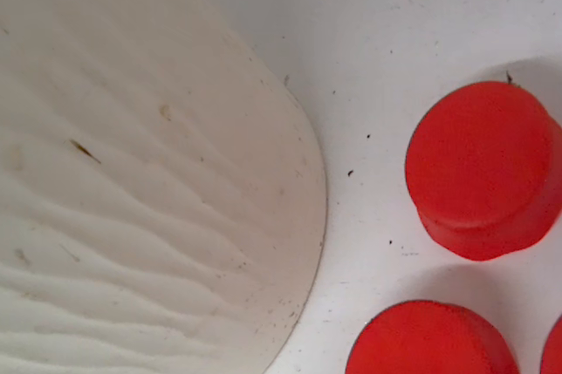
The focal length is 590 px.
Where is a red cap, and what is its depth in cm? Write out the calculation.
Position in the image: (491, 166)
Edge pixels: (462, 88), (516, 249)
Size in pixels = √((516 − 462)² + (249 − 88)²) = 170 px
True size ≈ 7.0 cm
Depth = focal length × true size / size in pixels = 590 × 7.0 / 170 = 24.3 cm
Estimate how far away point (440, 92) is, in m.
0.300
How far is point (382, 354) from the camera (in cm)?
24.5
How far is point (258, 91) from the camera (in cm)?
26.8
